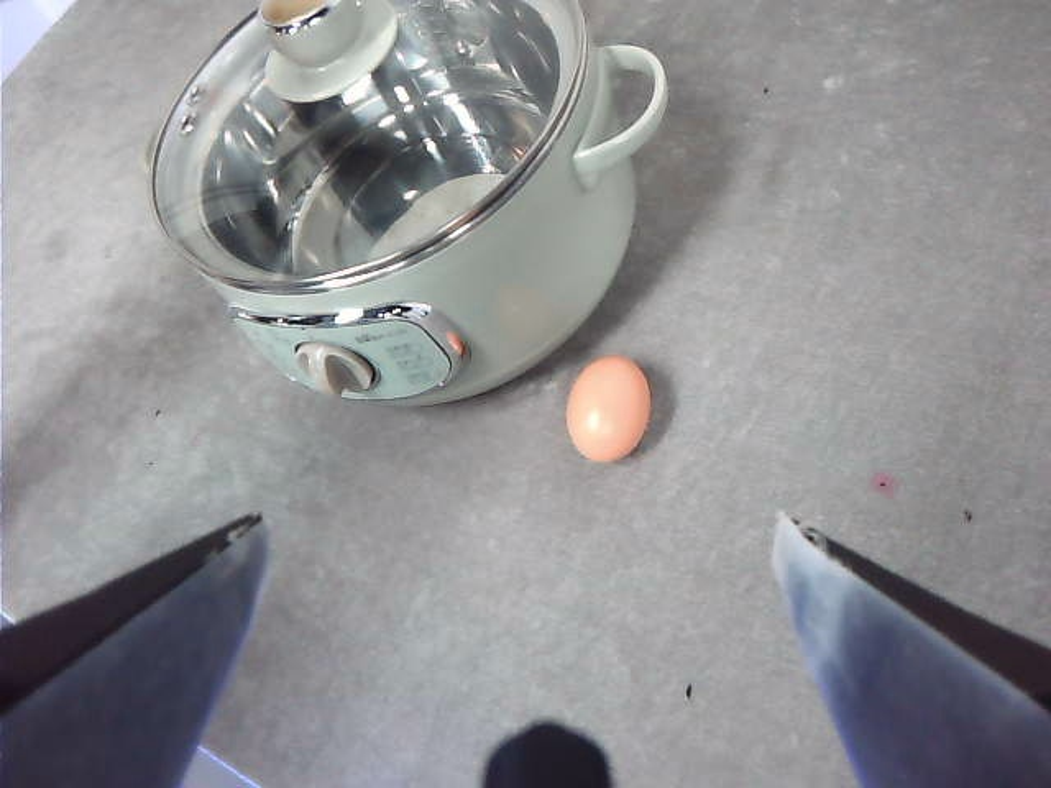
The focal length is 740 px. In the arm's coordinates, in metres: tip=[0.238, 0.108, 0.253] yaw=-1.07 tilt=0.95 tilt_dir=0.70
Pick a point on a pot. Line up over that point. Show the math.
Pot: at (396, 181)
Spot straight below the gripper: (675, 724)
Offset right in the picture ≈ -0.150 m
Offset up in the picture ≈ 0.330 m
Picture right, in the arm's axes = (cos(yaw), sin(yaw)) = (cos(-1.07), sin(-1.07)) = (0.480, -0.877)
Picture up, in the arm's axes = (-sin(yaw), cos(yaw)) = (0.877, 0.480)
Move = offset right * picture right + offset up * picture up = -0.150 * (0.480, -0.877) + 0.330 * (0.877, 0.480) = (0.217, 0.290) m
New position = tip + move = (0.238, 0.108) + (0.217, 0.290) = (0.455, 0.398) m
Distance to move = sqrt(0.217^2 + 0.290^2) = 0.362 m
Already lined up (within 0.02 m)? 0.362 >= 0.02, so no
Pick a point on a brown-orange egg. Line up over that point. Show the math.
Brown-orange egg: at (608, 411)
Spot straight below the gripper: (675, 724)
Offset right in the picture ≈ -0.017 m
Offset up in the picture ≈ 0.140 m
Picture right, in the arm's axes = (cos(yaw), sin(yaw)) = (cos(-1.07), sin(-1.07)) = (0.480, -0.877)
Picture up, in the arm's axes = (-sin(yaw), cos(yaw)) = (0.877, 0.480)
Move = offset right * picture right + offset up * picture up = -0.017 * (0.480, -0.877) + 0.140 * (0.877, 0.480) = (0.115, 0.082) m
New position = tip + move = (0.238, 0.108) + (0.115, 0.082) = (0.353, 0.190) m
Distance to move = sqrt(0.115^2 + 0.082^2) = 0.141 m
Already lined up (within 0.02 m)? 0.141 >= 0.02, so no
